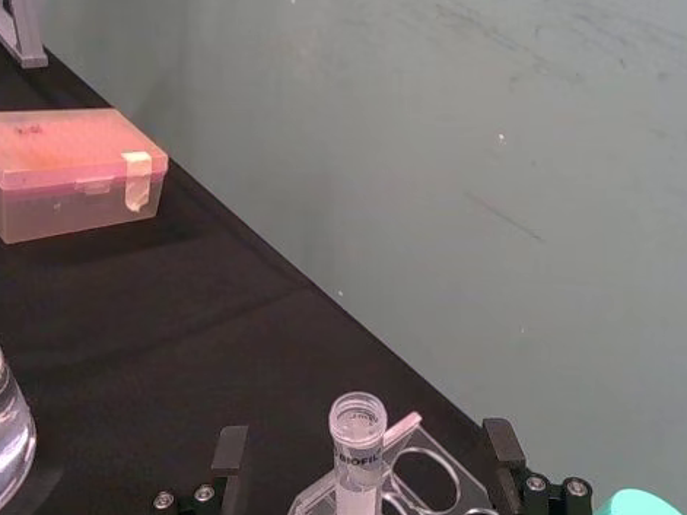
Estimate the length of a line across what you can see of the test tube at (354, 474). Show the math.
Physical size ≈ 1.5 cm
Edges: (336, 474), (382, 474)
Size in pixels = 382 − 336 = 46 px
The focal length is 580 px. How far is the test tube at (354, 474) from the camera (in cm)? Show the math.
Distance from the camera = focal length × physical size / size in pixels = 580 × 1.5 / 46 = 18.9 cm
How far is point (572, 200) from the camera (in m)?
0.655
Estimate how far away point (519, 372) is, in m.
0.753
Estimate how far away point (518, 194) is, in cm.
69.7
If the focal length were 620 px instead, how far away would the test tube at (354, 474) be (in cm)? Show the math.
Distance from the camera = focal length × physical size / size in pixels = 620 × 1.5 / 46 = 20.2 cm
